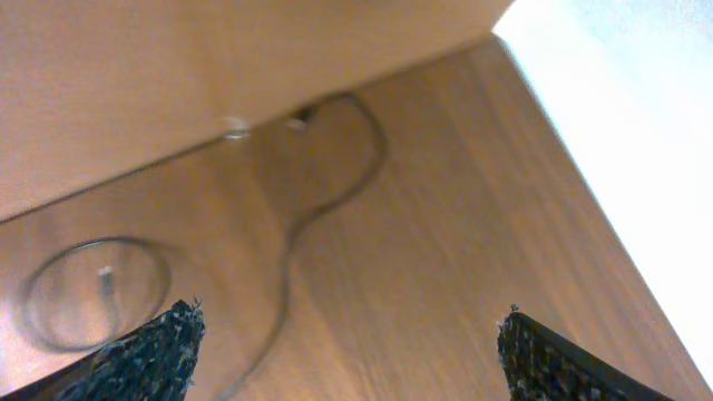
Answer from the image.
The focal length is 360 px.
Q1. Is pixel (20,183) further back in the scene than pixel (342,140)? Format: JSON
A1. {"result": false}

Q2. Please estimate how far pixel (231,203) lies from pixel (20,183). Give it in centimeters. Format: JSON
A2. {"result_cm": 18.7}

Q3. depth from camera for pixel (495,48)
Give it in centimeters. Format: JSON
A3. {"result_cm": 55.7}

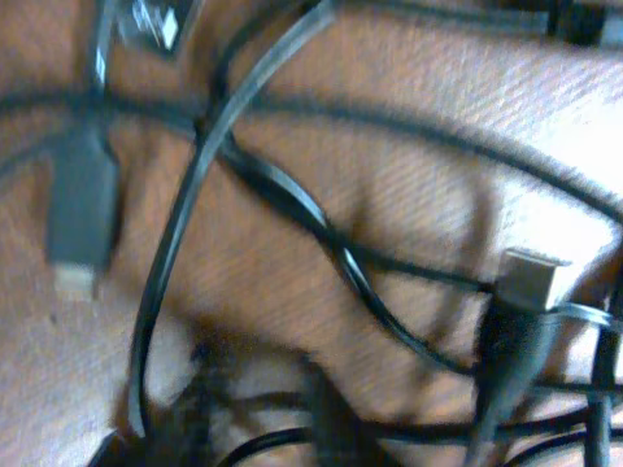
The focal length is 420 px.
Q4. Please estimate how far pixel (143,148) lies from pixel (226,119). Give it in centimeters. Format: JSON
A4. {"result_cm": 1.8}

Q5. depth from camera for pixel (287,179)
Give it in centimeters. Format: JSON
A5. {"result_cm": 8.3}

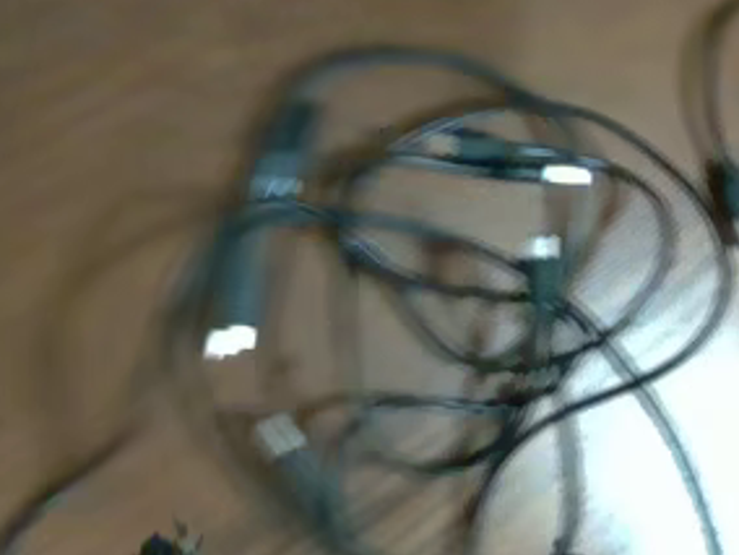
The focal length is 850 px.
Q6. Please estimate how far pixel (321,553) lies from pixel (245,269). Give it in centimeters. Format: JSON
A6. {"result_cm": 9.5}

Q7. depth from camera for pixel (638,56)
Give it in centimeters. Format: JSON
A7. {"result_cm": 32.2}

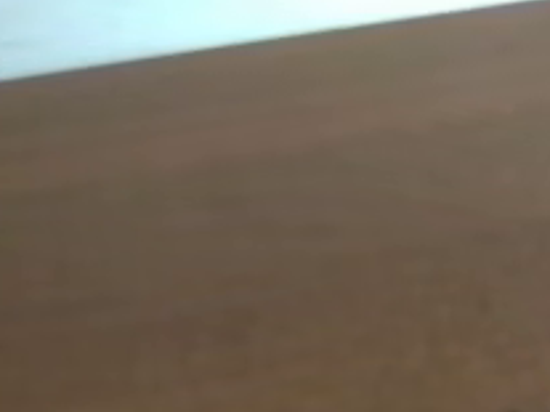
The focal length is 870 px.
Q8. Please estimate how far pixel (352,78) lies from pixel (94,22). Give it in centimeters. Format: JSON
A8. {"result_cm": 18.5}

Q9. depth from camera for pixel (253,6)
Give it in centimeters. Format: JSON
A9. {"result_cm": 62.8}

